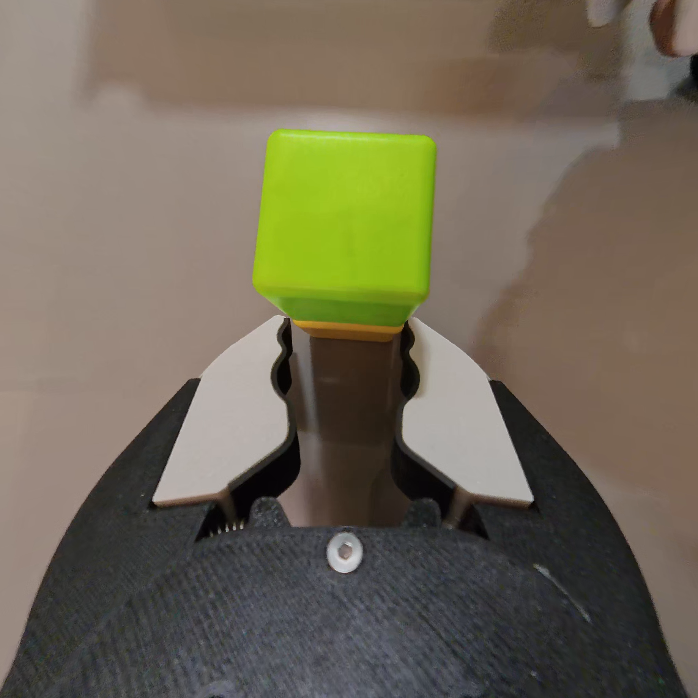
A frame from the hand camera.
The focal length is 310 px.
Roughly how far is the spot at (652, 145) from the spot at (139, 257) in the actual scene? 0.269 m
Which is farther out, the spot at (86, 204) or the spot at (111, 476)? the spot at (86, 204)
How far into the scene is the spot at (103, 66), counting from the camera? 0.168 m
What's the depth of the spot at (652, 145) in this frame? 0.152 m
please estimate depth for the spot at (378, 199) 0.070 m
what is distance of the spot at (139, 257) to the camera 0.160 m
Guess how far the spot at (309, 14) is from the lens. 0.166 m
